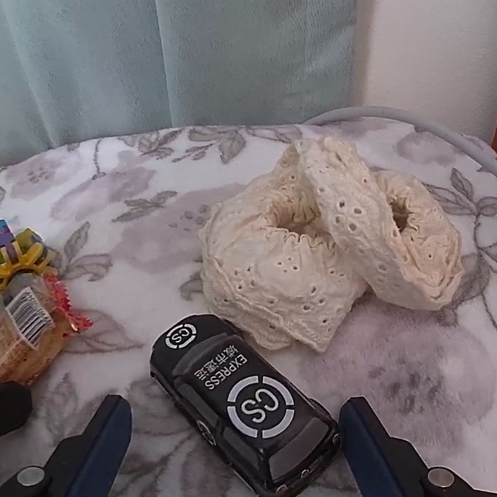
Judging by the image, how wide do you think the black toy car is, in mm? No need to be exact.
28
